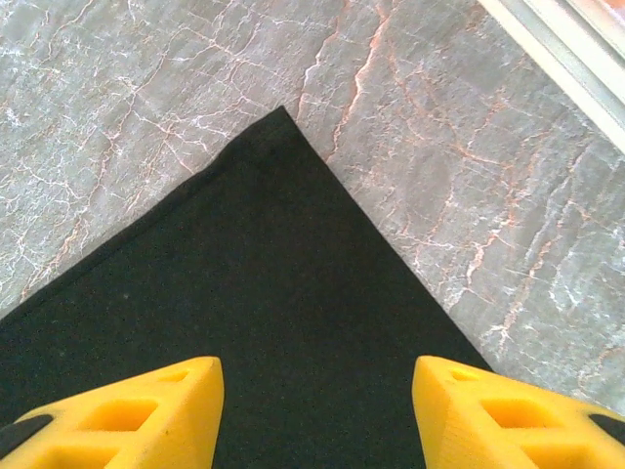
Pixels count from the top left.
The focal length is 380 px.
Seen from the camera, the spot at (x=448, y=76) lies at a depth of 16.2 centimetres.
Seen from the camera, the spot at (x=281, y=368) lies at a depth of 15.6 centimetres.
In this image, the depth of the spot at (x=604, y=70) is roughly 16.0 centimetres.
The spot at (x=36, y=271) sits 17.3 centimetres from the camera.
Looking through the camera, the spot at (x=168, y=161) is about 17.2 centimetres away.
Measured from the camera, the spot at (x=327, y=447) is 15.2 centimetres away.
